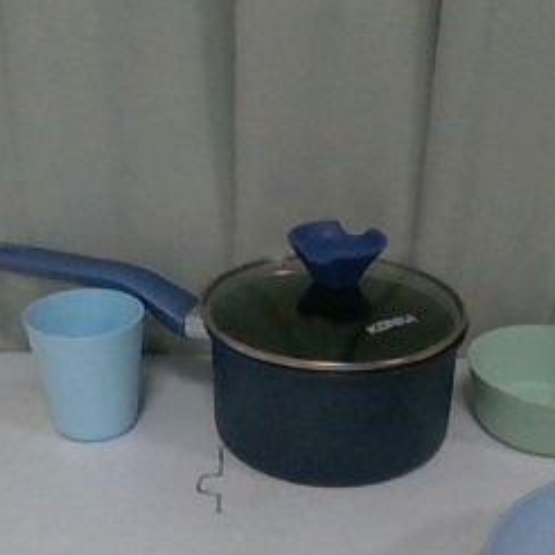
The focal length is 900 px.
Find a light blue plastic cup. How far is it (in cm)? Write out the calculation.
Location: (93, 384)
Endpoints: (83, 289), (83, 441)
Span in pixels = 441 - 289 = 152 px
True span ≈ 10.1 cm
Depth = focal length × true span / span in pixels = 900 × 10.1 / 152 = 59.8 cm
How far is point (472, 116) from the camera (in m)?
0.572
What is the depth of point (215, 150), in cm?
59.9
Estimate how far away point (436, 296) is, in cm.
57.6
